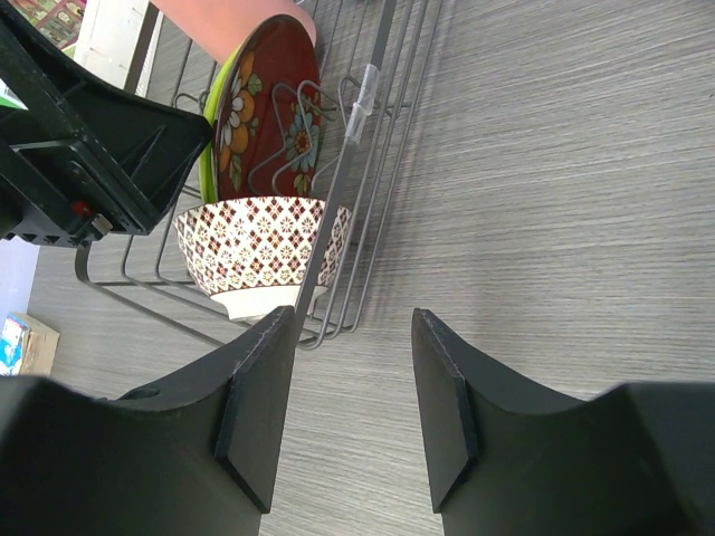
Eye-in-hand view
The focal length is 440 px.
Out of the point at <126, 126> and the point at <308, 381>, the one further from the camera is the point at <308, 381>.
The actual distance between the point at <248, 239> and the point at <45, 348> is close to 518 millimetres.
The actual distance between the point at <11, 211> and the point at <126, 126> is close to 59 millimetres.
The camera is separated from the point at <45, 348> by 581 millimetres.
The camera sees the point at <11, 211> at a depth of 180 millimetres.
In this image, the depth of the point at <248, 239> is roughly 233 millimetres.
